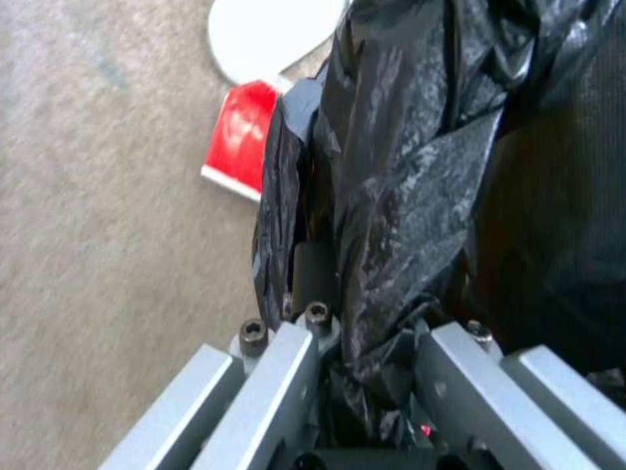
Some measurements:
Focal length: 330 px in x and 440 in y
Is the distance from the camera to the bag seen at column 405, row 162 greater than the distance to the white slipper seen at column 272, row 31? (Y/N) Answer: N
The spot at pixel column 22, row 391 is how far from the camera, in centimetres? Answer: 25.7 cm
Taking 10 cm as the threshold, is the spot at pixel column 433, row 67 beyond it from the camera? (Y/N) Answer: N
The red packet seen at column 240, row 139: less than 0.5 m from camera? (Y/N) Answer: Y
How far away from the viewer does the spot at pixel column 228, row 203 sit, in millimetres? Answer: 363 mm
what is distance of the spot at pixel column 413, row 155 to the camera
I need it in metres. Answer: 0.086 m
